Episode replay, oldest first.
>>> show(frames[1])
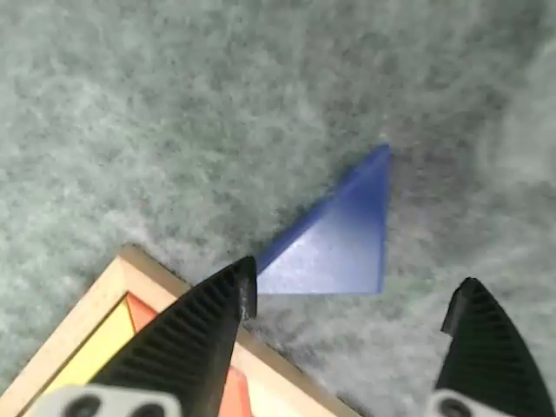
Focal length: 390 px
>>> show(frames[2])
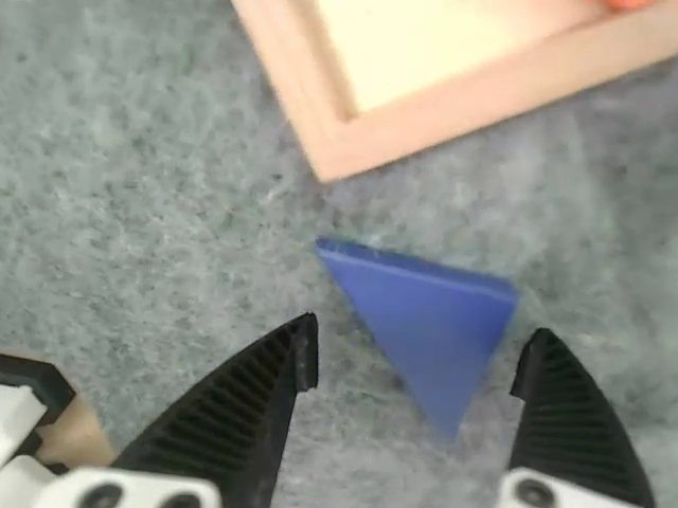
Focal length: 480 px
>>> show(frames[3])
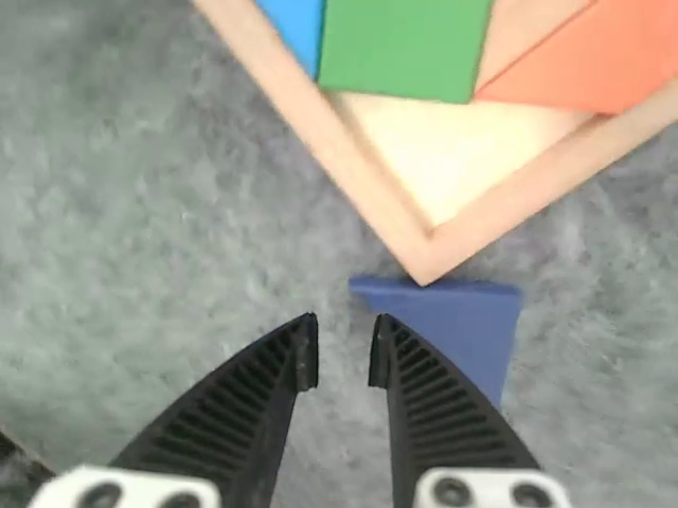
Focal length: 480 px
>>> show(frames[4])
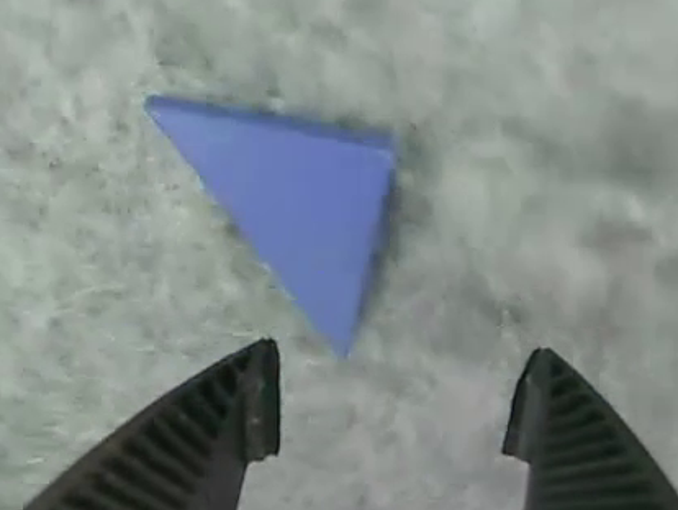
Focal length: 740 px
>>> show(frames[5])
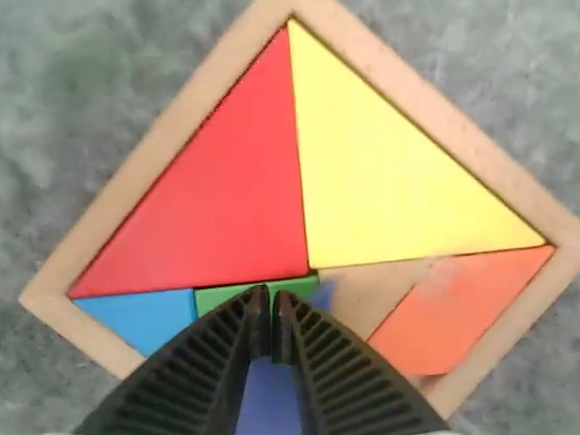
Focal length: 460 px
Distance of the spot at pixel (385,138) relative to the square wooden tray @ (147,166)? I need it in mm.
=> 67
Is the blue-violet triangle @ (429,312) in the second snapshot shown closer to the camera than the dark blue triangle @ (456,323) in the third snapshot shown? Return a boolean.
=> true
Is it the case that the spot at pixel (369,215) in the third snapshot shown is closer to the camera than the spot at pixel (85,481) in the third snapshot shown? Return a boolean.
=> false
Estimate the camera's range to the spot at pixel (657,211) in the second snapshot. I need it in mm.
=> 108
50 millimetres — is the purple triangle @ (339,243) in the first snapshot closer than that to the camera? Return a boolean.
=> false
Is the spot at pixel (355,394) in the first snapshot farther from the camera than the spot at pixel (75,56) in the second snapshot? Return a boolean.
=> true
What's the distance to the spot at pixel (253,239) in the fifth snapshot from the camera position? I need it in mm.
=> 132
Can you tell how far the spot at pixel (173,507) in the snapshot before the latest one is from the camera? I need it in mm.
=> 91
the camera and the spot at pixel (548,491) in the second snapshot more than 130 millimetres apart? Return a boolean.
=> false
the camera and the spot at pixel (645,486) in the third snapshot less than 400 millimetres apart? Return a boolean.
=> true
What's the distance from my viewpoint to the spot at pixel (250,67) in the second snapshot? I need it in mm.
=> 98
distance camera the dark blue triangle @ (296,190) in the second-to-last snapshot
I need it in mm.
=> 146
